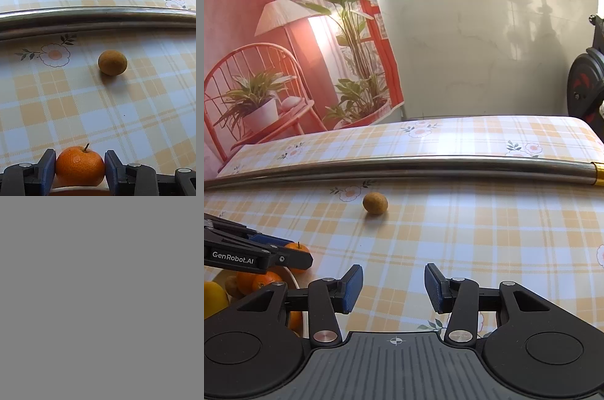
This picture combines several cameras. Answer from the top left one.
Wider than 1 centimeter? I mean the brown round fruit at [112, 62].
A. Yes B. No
A.
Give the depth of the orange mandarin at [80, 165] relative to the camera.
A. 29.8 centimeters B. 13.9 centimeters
B.
